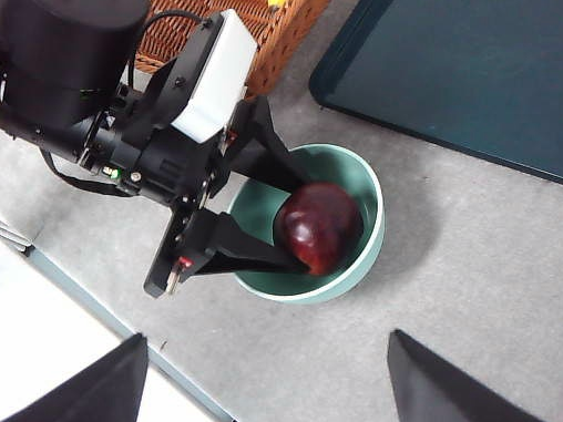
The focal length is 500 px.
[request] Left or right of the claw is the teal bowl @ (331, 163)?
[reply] Right
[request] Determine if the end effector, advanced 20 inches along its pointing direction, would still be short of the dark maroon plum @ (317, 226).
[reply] No
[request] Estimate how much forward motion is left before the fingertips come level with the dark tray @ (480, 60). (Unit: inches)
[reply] ~12.0 inches
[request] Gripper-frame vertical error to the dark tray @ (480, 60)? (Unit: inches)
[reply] 2.1 inches up
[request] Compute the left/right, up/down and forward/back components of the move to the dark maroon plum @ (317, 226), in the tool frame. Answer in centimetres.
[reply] 3.1 centimetres right, 3.8 centimetres down, 18.1 centimetres forward
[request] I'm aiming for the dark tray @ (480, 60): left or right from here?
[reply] Right
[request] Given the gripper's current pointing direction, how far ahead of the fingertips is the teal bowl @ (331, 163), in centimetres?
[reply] ~23.4 centimetres
